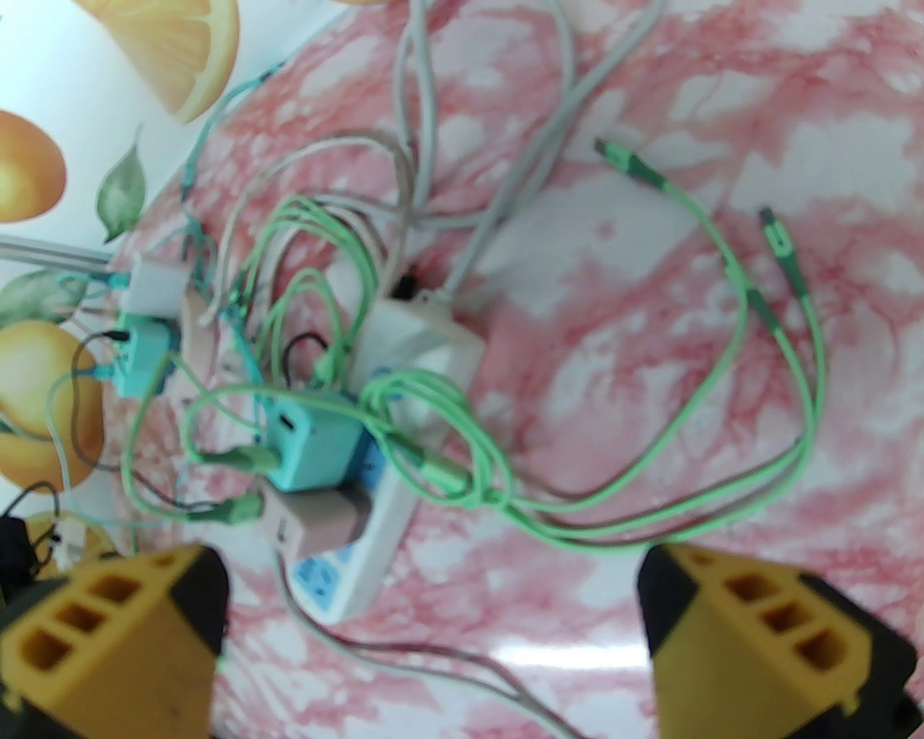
If this photo were flipped left to right, which half would the teal adapter plug at (311, 439) appear in, left or right?
[A] left [B] right
-> B
If the gripper shifted slightly right, as seen from its camera, would its distance to the socket at (357, 571) become larger or smaller?
[A] larger [B] smaller
-> A
